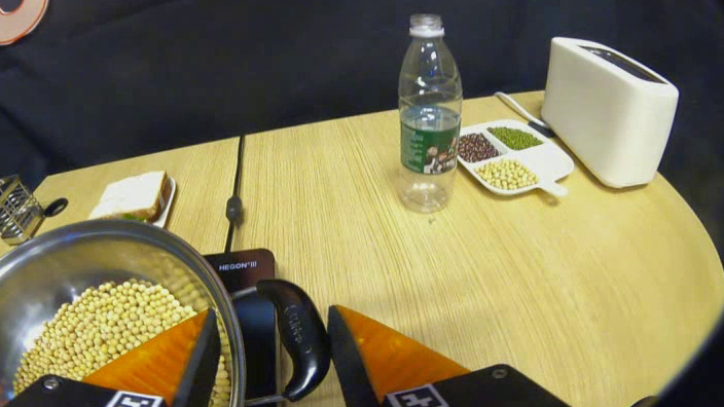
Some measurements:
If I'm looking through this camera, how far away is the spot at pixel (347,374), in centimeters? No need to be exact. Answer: roughly 11 cm
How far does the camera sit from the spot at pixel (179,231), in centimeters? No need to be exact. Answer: roughly 34 cm
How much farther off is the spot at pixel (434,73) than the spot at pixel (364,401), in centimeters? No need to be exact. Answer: roughly 16 cm
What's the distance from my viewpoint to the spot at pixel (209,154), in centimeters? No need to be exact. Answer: roughly 48 cm
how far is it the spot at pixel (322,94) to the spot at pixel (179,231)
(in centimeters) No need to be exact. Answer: roughly 39 cm
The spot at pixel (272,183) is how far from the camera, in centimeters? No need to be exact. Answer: roughly 41 cm
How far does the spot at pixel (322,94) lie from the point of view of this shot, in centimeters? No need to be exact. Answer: roughly 58 cm
